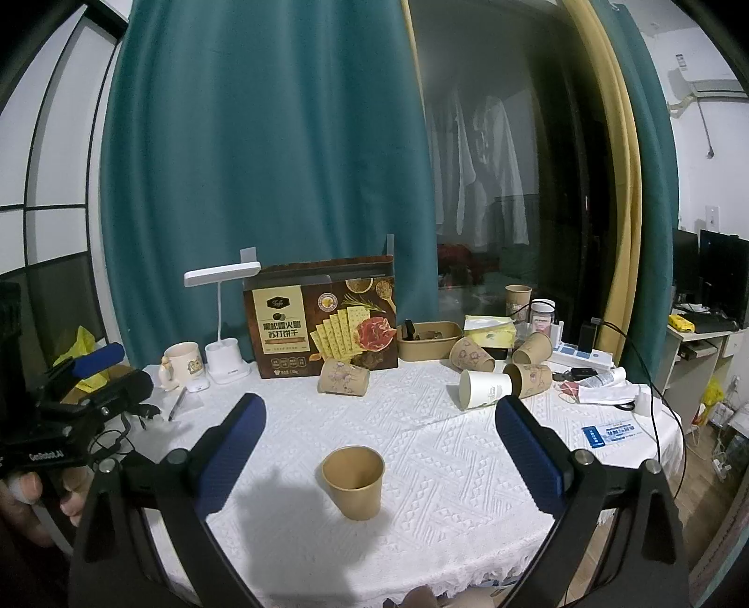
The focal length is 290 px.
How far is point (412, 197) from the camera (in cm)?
62.4
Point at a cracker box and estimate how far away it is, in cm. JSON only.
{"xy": [323, 318], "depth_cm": 61.4}
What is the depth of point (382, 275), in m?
0.608
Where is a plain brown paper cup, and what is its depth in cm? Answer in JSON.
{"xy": [354, 482], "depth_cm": 32.2}
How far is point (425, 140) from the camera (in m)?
0.567
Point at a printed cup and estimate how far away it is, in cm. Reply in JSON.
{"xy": [343, 378], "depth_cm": 54.8}
